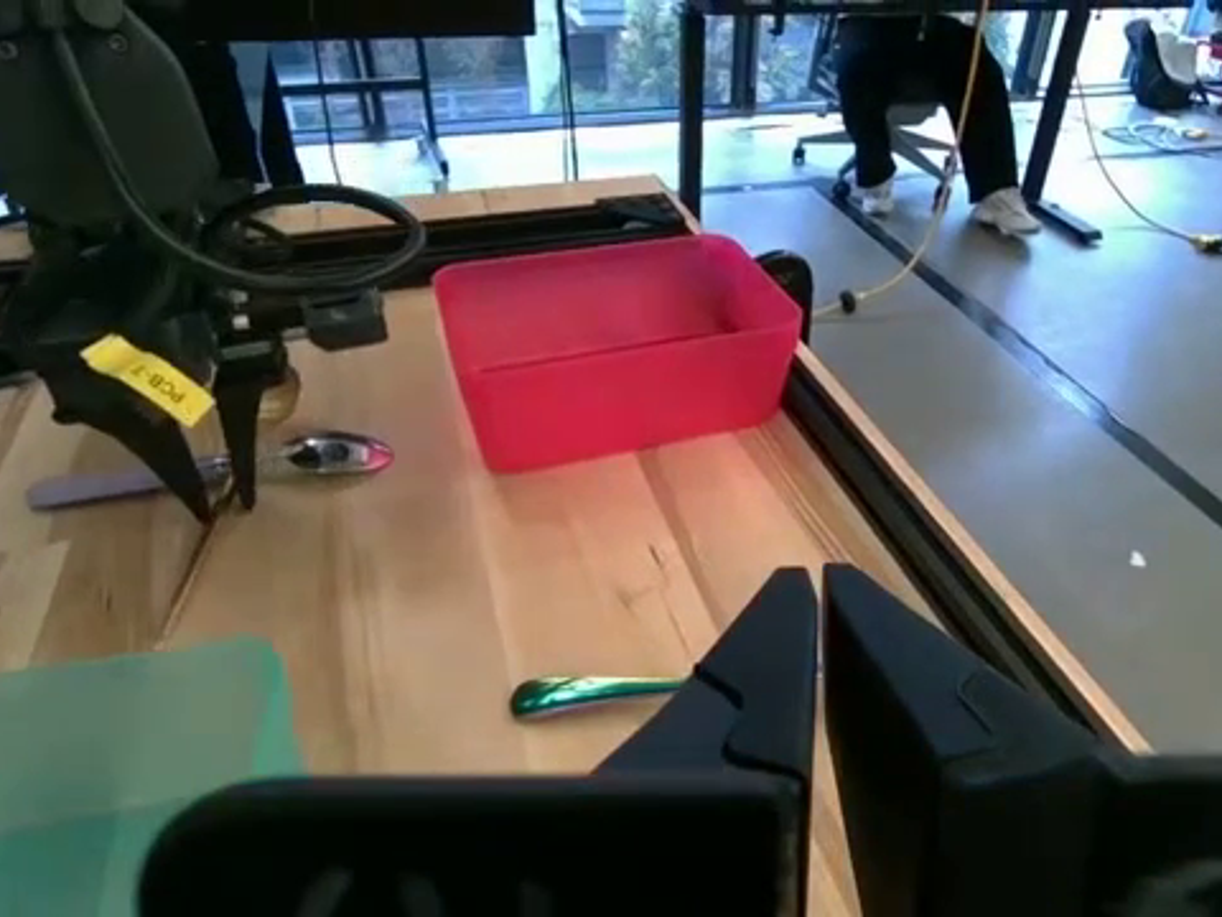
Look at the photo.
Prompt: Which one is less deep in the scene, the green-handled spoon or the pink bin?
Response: green-handled spoon

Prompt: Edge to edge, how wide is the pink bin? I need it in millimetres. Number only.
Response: 183

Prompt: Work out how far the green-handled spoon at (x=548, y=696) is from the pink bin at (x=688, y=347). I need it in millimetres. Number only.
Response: 187

